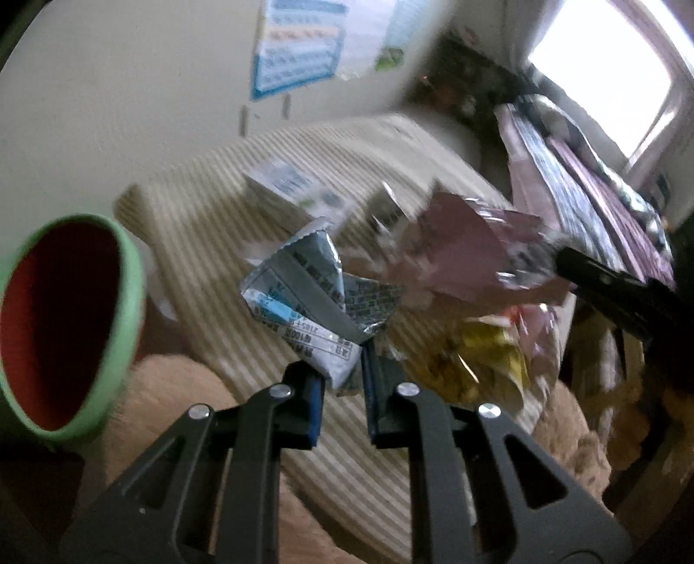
Input: Along the viewing direction, how far away is the point at (513,203)?
Output: Approximately 658 mm.
Input: Need the closer of the point at (392,82) and the point at (554,272) to the camera.
Output: The point at (554,272) is in front.
Input: Identify whichever of the point at (381,482) and the point at (459,137) lies farther from the camera.
Output: The farther one is the point at (459,137).
Input: what depth is the point at (139,360) at
Output: Maybe 156 mm.
Input: How far is the point at (381,482) away from the point at (216,346)?
Output: approx 174 mm
